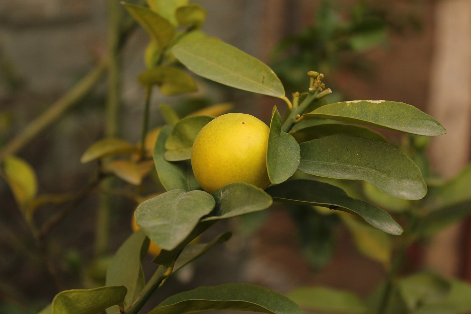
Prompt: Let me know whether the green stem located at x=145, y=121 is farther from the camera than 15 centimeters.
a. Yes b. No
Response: a.

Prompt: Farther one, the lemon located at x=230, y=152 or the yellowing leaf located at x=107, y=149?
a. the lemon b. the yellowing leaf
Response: b.

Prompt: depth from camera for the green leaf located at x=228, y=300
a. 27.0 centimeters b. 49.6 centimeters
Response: a.

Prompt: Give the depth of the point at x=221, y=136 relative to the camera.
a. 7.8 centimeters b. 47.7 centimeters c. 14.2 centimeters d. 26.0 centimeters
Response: d.

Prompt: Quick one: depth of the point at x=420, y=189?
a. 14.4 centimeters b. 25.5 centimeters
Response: b.

